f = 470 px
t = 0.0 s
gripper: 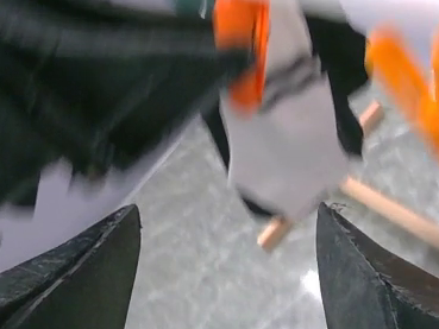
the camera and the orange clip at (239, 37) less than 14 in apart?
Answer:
yes
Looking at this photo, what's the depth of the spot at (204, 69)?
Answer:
Roughly 7.8 in from the viewpoint.
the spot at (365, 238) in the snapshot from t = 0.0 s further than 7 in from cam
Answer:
no
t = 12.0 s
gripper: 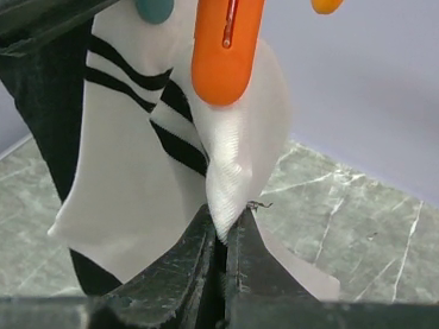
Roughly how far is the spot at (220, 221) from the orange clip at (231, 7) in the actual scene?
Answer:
Close to 2.1 in.
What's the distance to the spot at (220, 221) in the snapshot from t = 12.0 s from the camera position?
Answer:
Somewhere near 4.9 in.
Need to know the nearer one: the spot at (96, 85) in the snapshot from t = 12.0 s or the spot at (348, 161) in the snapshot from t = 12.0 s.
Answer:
The spot at (96, 85) in the snapshot from t = 12.0 s, it seems.
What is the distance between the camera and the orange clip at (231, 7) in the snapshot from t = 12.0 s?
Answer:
Somewhere near 4.4 in.
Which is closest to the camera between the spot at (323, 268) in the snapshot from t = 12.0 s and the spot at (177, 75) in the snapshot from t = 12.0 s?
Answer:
The nearer one is the spot at (177, 75) in the snapshot from t = 12.0 s.
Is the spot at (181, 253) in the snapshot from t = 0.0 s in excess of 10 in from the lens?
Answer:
yes
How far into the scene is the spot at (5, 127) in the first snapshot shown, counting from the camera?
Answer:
9.0 in from the camera.
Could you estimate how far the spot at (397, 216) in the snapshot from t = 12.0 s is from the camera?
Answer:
Close to 23.7 in.
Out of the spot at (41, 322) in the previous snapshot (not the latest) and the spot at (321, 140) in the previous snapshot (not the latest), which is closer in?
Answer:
It looks like the spot at (41, 322) in the previous snapshot (not the latest) is nearer.
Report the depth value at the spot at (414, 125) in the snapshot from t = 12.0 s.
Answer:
22.5 in or so.
